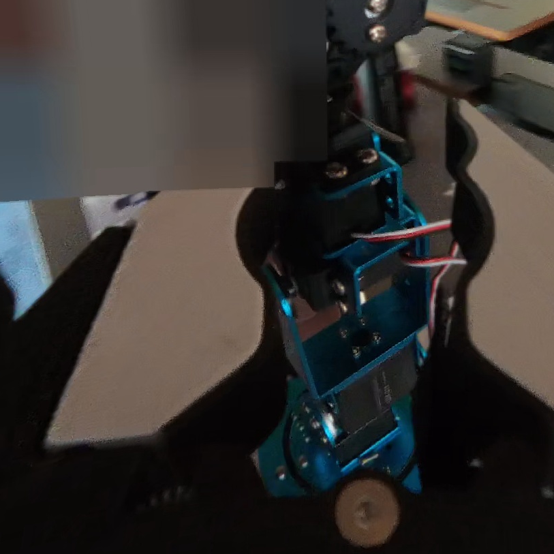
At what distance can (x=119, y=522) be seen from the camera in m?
0.06

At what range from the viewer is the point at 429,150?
2.220ft

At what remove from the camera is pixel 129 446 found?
0.230ft

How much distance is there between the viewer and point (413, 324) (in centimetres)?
22.6

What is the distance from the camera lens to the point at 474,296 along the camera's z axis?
77 millimetres

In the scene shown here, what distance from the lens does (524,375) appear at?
68 mm

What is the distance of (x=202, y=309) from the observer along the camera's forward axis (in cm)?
8.2

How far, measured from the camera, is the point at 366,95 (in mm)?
599
